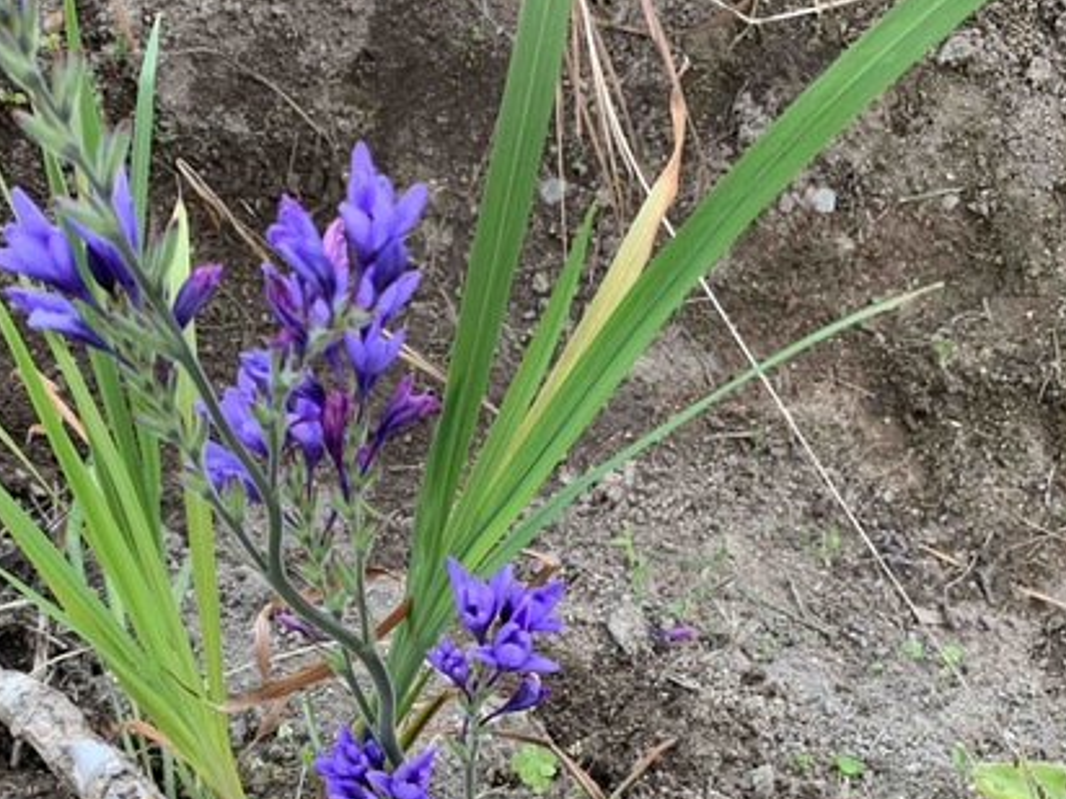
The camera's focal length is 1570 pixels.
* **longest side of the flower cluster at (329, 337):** 12.4 cm
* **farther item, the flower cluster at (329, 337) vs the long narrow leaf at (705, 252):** the long narrow leaf
